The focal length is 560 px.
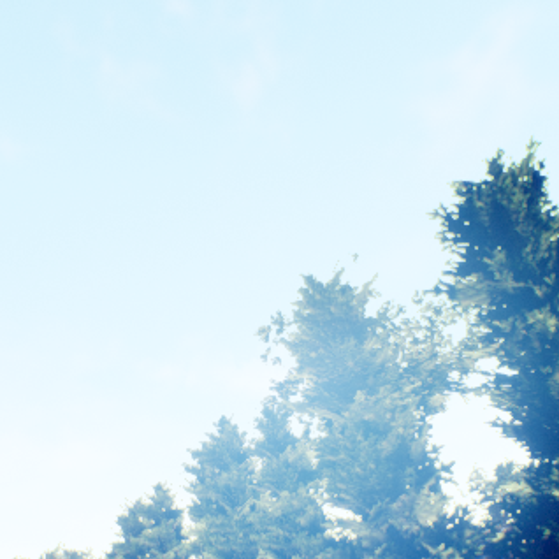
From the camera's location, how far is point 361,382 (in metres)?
19.1

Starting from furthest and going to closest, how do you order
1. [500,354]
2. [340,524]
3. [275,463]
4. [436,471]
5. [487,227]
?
[275,463]
[436,471]
[340,524]
[487,227]
[500,354]

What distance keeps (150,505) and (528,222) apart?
2925 cm

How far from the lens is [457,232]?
1510 cm

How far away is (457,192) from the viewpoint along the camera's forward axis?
1601 cm

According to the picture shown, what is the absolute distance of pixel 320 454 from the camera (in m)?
17.8

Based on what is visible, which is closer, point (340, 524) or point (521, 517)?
point (521, 517)

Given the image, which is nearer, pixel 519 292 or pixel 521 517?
pixel 521 517

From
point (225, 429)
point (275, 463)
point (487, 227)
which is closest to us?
point (487, 227)

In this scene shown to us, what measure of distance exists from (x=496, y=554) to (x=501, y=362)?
39.1m

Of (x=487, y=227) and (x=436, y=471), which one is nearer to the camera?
(x=487, y=227)

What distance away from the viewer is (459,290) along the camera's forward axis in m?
14.4

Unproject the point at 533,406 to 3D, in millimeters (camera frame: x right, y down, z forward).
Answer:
(5671, 2944, 12691)

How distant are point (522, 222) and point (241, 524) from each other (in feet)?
56.4

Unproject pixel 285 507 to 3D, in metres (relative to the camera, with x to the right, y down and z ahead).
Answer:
(0.26, 8.95, 20.79)

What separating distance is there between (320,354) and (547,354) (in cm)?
858

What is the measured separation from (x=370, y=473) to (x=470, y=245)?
719 centimetres

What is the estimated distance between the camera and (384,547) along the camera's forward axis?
14990 mm

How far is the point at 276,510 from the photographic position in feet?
67.4

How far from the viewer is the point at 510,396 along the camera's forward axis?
41.9 feet

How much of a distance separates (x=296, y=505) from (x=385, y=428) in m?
5.60

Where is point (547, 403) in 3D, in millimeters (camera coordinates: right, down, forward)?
(5844, 2801, 12429)

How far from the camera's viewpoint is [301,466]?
22.3 meters
